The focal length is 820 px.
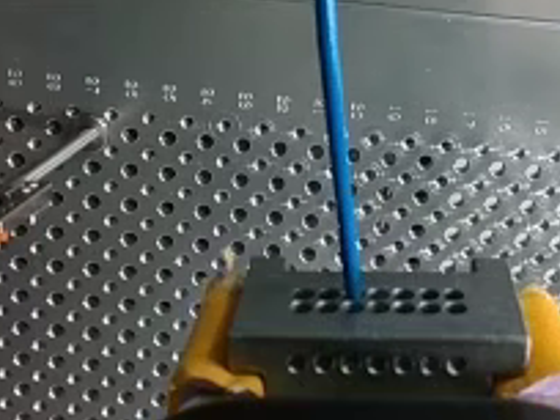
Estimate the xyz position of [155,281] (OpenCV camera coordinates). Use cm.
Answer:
(-7.0, 4.0, 48.0)

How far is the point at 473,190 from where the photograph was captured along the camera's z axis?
44.6 centimetres

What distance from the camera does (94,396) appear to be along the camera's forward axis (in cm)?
51.1

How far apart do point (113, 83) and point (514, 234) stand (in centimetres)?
23.2

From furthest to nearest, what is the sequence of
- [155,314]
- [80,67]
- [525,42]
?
[155,314] > [80,67] > [525,42]

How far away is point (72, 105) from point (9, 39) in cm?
4.5

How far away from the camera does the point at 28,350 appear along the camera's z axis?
50.1 cm

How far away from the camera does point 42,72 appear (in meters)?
0.45

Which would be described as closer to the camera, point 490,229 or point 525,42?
point 525,42

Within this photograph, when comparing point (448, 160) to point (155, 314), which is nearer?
point (448, 160)

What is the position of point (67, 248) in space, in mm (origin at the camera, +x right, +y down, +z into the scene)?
(-118, 21, 478)

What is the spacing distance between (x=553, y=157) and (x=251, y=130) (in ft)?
0.54

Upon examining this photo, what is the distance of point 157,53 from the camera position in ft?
1.44

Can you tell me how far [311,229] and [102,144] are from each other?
121 millimetres

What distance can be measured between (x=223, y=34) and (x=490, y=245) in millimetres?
186

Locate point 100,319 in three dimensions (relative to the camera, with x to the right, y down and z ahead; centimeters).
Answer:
(-10.2, 6.3, 49.1)

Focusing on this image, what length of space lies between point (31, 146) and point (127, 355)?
0.13 m

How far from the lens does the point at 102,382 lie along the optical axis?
50.4 cm

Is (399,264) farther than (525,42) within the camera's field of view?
Yes

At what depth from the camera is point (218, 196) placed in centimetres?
46.2

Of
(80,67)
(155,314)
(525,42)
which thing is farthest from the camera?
(155,314)

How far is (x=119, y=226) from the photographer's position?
1.547 ft

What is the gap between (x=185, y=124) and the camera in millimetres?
451
